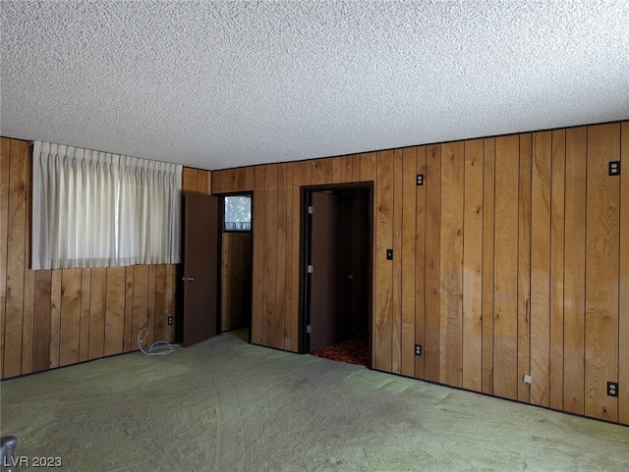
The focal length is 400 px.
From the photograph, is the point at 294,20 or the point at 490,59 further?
the point at 490,59

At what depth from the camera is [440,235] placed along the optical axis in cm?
401

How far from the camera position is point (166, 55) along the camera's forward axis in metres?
2.12

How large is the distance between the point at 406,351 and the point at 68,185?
13.1 feet

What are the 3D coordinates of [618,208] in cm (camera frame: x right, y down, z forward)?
(240, -22, 319)

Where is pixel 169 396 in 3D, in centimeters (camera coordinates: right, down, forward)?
(-128, 143, 358)

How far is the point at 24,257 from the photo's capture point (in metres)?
4.06

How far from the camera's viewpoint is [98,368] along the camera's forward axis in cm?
434

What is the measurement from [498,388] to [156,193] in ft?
14.5

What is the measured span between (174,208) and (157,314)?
55.4 inches

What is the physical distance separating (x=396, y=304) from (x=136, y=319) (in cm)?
319

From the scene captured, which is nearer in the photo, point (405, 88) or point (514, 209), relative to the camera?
point (405, 88)

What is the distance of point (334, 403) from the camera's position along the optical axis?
3.47 metres

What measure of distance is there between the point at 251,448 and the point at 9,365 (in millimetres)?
2845

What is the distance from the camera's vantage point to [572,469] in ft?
8.29

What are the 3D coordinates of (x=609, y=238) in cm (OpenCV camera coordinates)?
(235, 2, 322)

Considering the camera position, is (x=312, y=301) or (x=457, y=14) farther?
(x=312, y=301)

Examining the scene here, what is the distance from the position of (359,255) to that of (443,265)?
2.19m

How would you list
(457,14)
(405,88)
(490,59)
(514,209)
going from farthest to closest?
(514,209) → (405,88) → (490,59) → (457,14)

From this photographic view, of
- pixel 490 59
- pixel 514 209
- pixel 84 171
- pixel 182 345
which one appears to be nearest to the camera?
pixel 490 59

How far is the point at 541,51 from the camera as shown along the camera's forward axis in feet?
6.63

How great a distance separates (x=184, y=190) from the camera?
555 centimetres

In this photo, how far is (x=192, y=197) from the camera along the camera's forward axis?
5.29 metres
